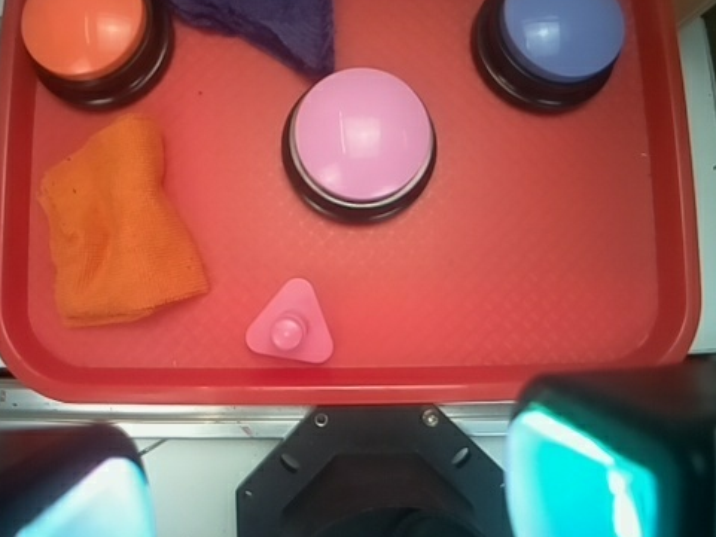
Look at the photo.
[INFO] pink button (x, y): (360,136)
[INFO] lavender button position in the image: (560,21)
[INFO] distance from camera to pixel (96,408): 10.5 inches.
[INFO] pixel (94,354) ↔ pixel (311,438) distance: 5.2 inches.
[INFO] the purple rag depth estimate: 10.8 inches.
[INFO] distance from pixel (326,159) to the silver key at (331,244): Not in the image.
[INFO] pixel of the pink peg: (289,325)
